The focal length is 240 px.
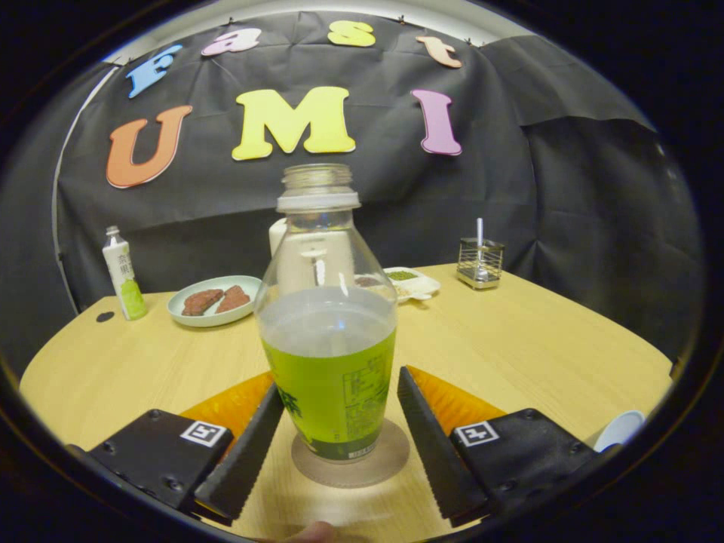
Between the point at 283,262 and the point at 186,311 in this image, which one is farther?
the point at 186,311

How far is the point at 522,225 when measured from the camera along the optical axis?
758mm

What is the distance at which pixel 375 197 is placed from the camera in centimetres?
61.7

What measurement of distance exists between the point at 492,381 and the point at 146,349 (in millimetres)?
452

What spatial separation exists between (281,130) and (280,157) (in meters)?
0.096

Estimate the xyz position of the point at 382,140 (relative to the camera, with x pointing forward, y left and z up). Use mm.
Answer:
(579, -64, 416)

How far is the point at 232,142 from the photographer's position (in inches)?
18.62

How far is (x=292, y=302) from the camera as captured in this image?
0.278ft

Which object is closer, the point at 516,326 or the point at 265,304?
the point at 265,304

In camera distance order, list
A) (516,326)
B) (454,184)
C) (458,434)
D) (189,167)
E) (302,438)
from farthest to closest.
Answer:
(454,184), (189,167), (516,326), (302,438), (458,434)

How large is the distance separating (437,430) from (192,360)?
0.947ft

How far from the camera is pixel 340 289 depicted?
0.087m

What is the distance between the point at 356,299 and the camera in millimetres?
88

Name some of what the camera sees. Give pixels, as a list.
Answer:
- cup (618, 430)

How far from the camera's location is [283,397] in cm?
9.9

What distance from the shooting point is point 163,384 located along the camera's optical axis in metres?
0.172

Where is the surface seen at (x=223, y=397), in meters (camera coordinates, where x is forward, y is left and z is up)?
(0.090, 0.068, -0.073)

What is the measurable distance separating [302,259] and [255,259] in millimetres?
529
